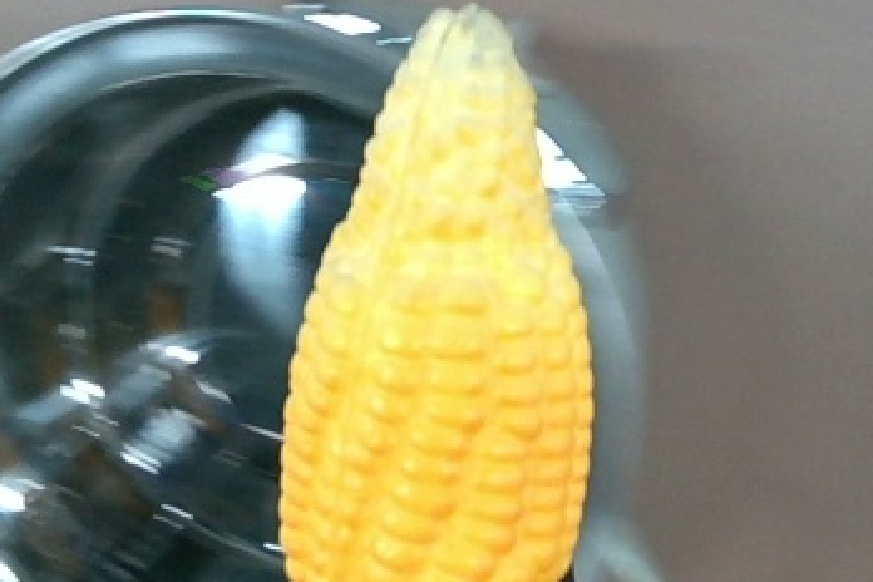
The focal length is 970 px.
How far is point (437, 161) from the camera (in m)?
0.135
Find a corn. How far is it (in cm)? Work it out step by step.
Position in the image: (437, 412)
Endpoints: (286, 420), (589, 438)
Apparent span = √((589 - 286)² + (438 - 420)²) = 304 px
Actual span ≈ 4.2 cm
Distance = focal length × actual span / apparent span = 970 × 4.2 / 304 = 13.4 cm
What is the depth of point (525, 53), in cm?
38.1
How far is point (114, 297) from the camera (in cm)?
34.3
